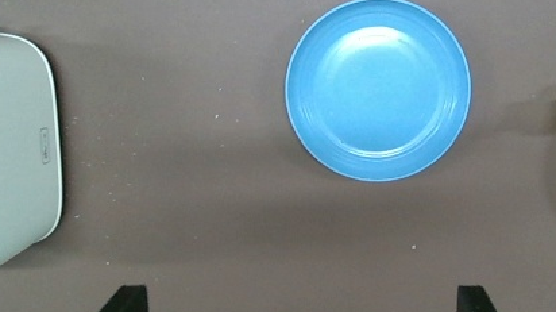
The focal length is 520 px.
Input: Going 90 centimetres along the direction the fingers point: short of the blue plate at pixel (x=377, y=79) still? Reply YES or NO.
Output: NO.
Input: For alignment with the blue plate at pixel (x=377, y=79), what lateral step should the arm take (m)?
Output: Right 0.053 metres.
